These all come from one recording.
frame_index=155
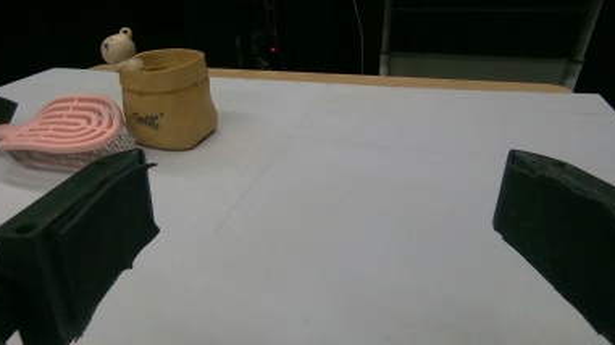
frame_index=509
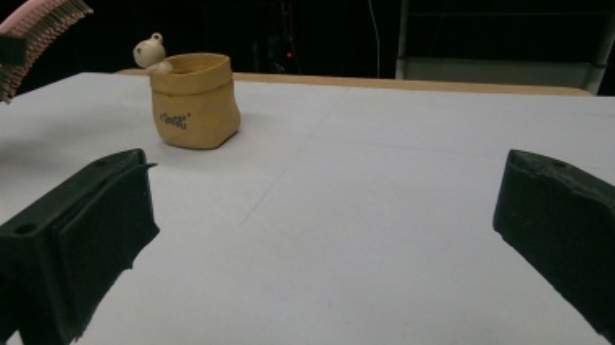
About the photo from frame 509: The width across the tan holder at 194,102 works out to 7.6 centimetres.
